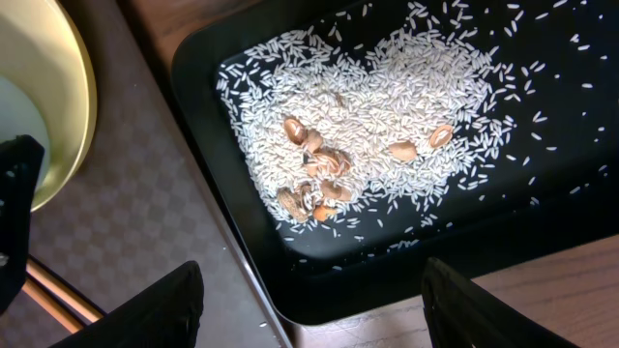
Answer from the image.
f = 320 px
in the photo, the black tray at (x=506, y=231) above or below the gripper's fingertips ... above
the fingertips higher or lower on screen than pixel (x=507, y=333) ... higher
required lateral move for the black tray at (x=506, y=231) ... right
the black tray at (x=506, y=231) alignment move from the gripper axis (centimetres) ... right by 13.4, then down by 5.2
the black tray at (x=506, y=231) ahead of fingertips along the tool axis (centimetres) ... 10.3
